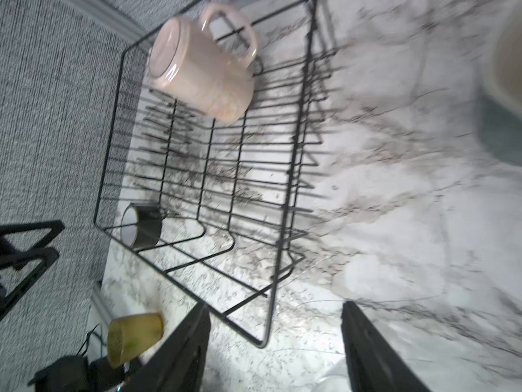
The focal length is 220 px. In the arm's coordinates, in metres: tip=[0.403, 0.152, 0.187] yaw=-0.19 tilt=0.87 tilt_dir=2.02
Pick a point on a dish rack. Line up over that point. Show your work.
Dish rack: at (222, 175)
Going straight down, the gripper lands at: (368, 271)
Offset right in the picture ~ -0.240 m
Offset up in the picture ~ 0.134 m
Picture right, in the arm's axes = (cos(yaw), sin(yaw)) = (cos(-0.19), sin(-0.19)) = (0.982, -0.189)
Picture up, in the arm's axes = (-sin(yaw), cos(yaw)) = (0.189, 0.982)
Move = offset right * picture right + offset up * picture up = -0.240 * (0.982, -0.189) + 0.134 * (0.189, 0.982) = (-0.210, 0.177) m
Goal = tip + move = (0.403, 0.152) + (-0.210, 0.177) = (0.193, 0.329) m
Length of the move = sqrt((-0.210)**2 + 0.177**2) = 0.275 m
Lined up before the move (within 0.02 m)? 0.275 >= 0.02, so no
